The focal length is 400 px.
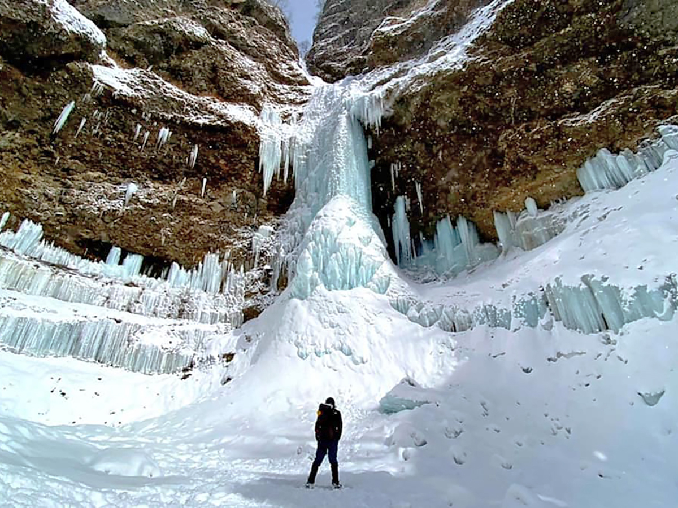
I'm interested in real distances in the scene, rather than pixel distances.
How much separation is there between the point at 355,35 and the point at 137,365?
2128 cm

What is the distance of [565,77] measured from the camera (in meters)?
11.2

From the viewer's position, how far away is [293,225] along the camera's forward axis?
14.2m

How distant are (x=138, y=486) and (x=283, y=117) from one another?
1427 cm

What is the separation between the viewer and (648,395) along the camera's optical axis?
5.88 metres

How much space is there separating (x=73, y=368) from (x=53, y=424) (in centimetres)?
167

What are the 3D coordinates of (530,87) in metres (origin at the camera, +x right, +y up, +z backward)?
(5.56, 4.85, -11.62)

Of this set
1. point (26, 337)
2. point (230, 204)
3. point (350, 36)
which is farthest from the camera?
point (350, 36)

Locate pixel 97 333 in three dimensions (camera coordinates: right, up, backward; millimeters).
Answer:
(-6466, -2125, -10703)

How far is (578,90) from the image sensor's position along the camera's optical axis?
36.4 ft

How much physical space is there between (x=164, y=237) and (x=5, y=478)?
11160mm

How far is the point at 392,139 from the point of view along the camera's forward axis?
45.8ft

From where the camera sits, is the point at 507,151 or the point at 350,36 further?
the point at 350,36

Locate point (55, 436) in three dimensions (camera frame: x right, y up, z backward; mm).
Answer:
(-4230, -2723, -5957)

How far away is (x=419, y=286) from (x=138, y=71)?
11622 mm

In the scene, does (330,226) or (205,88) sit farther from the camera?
(205,88)

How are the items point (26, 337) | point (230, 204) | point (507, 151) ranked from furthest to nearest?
point (230, 204), point (507, 151), point (26, 337)

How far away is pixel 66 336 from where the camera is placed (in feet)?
34.0

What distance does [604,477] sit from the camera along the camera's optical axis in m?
4.89

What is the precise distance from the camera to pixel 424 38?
16.1m

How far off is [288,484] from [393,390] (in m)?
3.99

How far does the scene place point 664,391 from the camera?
226 inches

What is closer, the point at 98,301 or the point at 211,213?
the point at 98,301
